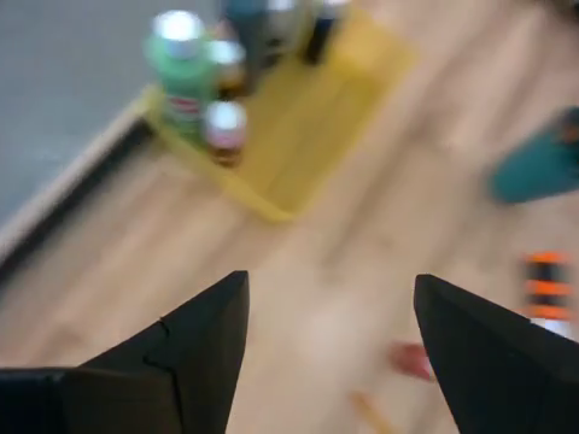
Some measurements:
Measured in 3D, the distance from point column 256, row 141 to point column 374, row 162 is six inches.
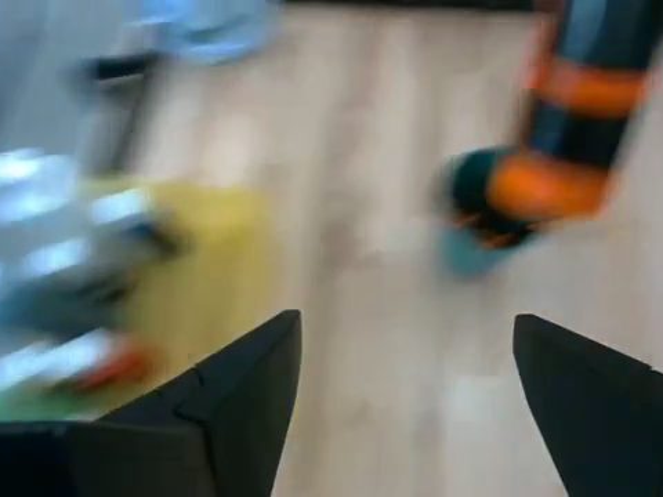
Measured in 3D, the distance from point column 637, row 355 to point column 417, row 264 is nine inches.
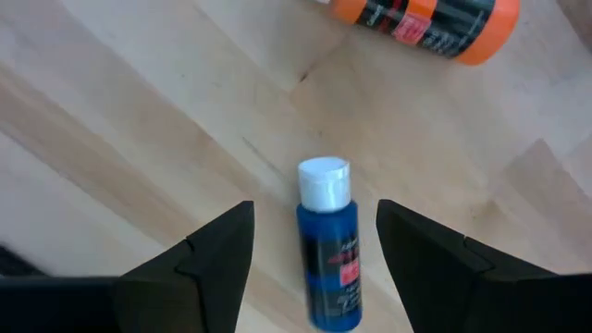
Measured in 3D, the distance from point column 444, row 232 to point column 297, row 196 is four inches.
